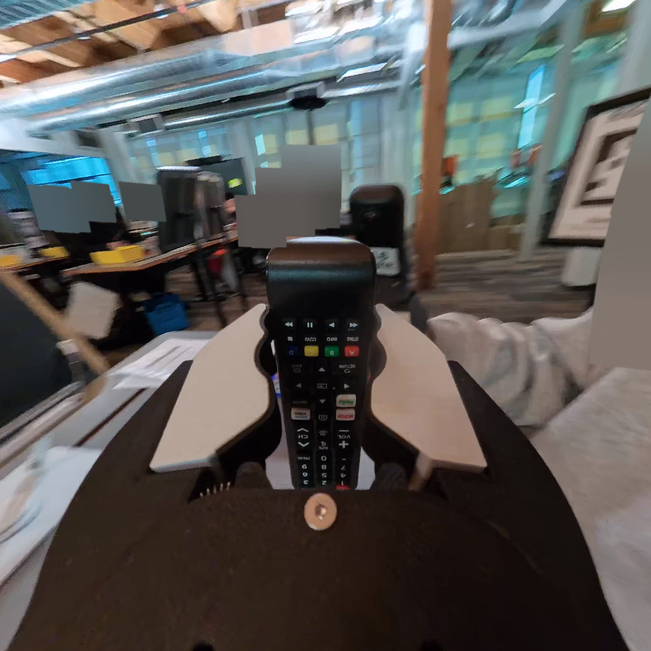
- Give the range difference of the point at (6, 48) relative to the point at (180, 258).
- 1.11 metres.
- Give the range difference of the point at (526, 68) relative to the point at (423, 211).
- 1.61 metres.
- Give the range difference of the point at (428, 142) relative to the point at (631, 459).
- 2.17 metres.
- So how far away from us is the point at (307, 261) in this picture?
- 0.10 metres.
